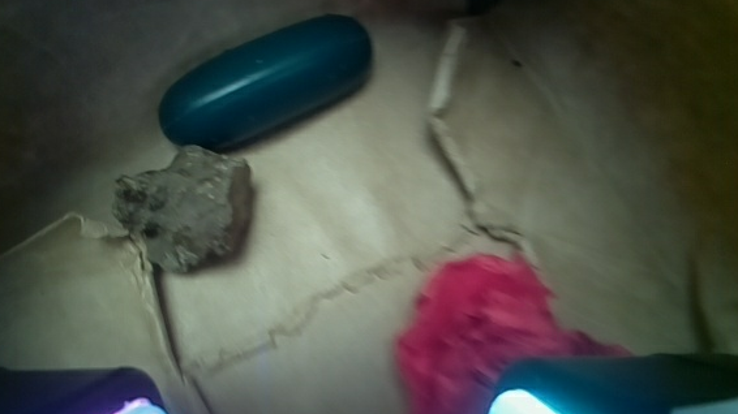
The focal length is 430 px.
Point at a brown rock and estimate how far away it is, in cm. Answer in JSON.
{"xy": [184, 206], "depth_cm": 11.3}
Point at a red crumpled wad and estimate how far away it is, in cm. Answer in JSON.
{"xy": [480, 335], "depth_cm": 9.8}
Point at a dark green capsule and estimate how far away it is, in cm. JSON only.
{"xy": [267, 80], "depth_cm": 12.9}
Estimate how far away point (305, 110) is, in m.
0.140
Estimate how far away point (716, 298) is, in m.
0.129
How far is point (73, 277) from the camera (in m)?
0.126
